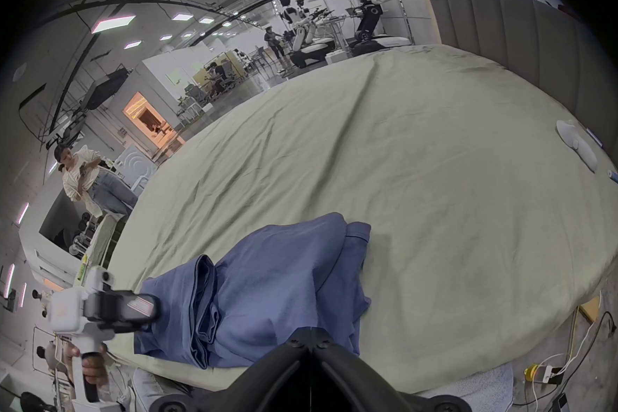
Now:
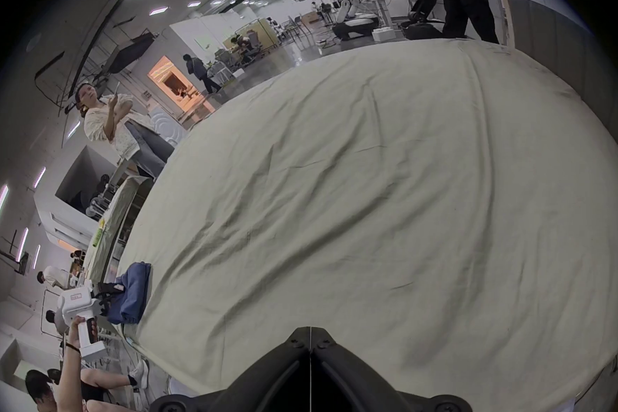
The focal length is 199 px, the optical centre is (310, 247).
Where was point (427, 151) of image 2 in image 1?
[286, 163]
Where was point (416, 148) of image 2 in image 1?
[279, 163]
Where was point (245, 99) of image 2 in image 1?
[197, 139]
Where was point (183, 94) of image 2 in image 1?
[158, 130]
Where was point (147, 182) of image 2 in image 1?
[124, 218]
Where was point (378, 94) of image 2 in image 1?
[276, 124]
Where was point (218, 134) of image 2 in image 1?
[174, 173]
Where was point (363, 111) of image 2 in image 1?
[259, 142]
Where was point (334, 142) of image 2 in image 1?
[233, 172]
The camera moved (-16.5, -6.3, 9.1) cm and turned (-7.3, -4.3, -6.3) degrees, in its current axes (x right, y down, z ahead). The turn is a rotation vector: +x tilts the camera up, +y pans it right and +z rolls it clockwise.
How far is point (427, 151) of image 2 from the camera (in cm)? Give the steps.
Match in image 1: (286, 163)
Lens distortion: too large to triangulate
Estimated depth ~ 23.0 cm
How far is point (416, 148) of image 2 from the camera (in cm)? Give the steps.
Match in image 1: (279, 163)
Lens distortion: too large to triangulate
Estimated depth ~ 23.9 cm
